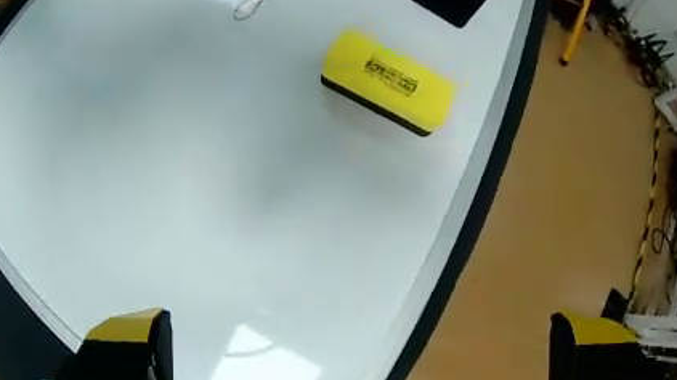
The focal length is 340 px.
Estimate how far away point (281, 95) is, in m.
0.28
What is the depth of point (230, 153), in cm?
25.5
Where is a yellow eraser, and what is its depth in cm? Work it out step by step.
Location: (364, 71)
Edges: (328, 51), (447, 113)
Apparent span = sqrt((447 - 328)**2 + (113 - 51)**2) = 134 px
Physical span ~ 11.2 cm
Depth = focal length * physical span / apparent span = 340 * 11.2 / 134 = 28.4 cm
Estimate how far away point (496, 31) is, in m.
0.35
